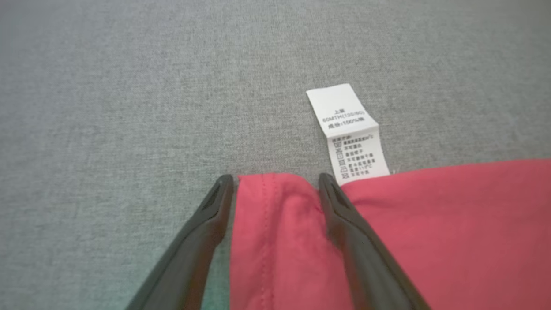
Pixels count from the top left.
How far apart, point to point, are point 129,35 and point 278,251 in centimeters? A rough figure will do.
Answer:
16
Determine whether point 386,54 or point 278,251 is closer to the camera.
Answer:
point 278,251
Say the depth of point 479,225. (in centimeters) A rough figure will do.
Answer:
9
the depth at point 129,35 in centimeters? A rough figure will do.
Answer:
14
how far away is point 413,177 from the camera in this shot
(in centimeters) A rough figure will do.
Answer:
10
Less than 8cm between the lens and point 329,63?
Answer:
No
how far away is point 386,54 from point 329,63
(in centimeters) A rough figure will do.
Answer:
4
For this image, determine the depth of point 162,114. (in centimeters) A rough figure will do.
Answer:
12
